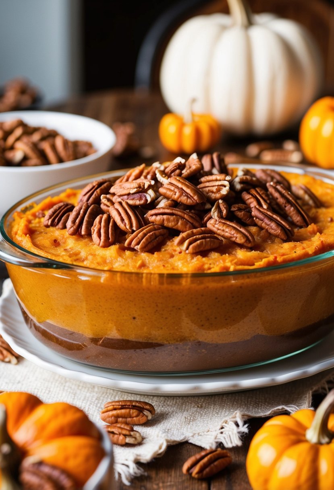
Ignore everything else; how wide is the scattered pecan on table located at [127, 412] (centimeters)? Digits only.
1.5
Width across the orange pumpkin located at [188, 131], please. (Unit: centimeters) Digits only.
6.4
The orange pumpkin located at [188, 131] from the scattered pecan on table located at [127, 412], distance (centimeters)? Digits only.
42.4
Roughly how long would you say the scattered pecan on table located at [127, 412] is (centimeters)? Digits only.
3.5
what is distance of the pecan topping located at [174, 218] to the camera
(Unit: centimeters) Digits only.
60.7
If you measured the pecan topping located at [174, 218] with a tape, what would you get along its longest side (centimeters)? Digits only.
3.7
